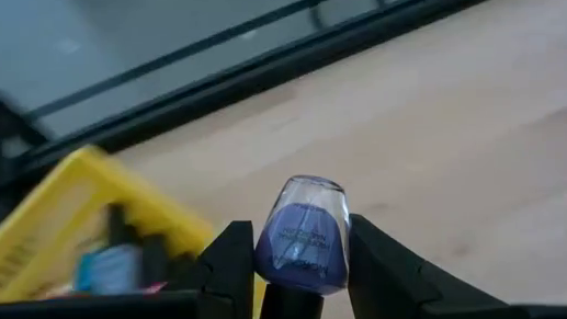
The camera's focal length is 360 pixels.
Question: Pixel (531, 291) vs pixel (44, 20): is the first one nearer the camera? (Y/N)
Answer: Y

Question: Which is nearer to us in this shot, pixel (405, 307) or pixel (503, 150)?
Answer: pixel (405, 307)

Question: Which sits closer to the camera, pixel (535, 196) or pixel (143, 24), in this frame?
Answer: pixel (535, 196)

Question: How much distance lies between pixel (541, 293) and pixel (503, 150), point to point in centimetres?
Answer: 8.8 centimetres

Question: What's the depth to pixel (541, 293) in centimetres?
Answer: 18.8 centimetres

